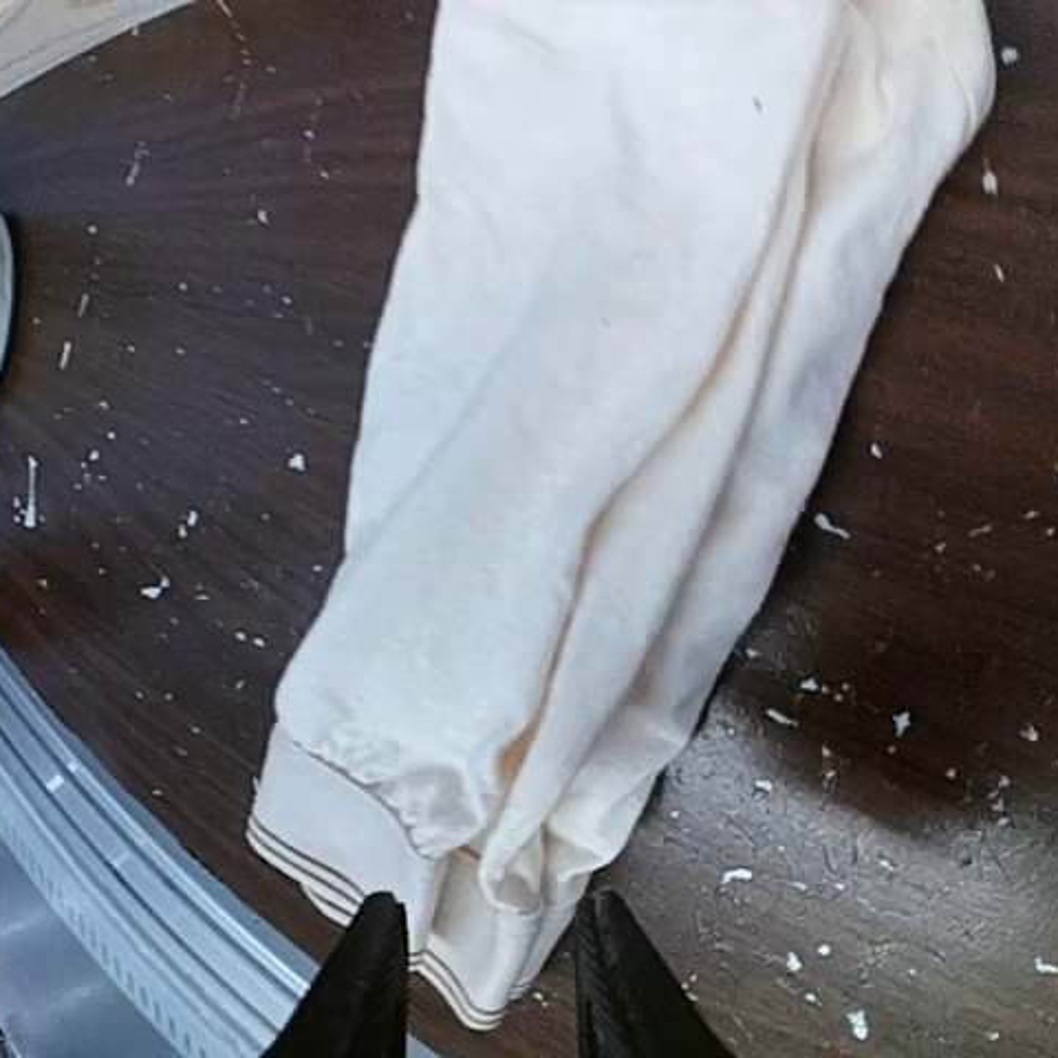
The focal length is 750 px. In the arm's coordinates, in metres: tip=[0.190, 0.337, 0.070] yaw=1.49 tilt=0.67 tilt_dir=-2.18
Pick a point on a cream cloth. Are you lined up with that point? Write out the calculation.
Cream cloth: at (677, 192)
Spot straight below the gripper: (631, 801)
Gap right in the picture ≈ 0.013 m
Gap up in the picture ≈ 0.104 m
Picture right, in the arm's axes = (cos(yaw), sin(yaw)) = (cos(1.49), sin(1.49)) = (0.081, 0.997)
Picture up, in the arm's axes = (-sin(yaw), cos(yaw)) = (-0.997, 0.081)
Move = gap right * picture right + gap up * picture up = 0.013 * (0.081, 0.997) + 0.104 * (-0.997, 0.081) = (-0.103, 0.021) m
Goal = tip + move = (0.190, 0.337) + (-0.103, 0.021) = (0.087, 0.358) m
Length of the move = sqrt((-0.103)^2 + 0.021^2) = 0.105 m
Lined up (within 0.02 m)? 0.105 >= 0.02, so no
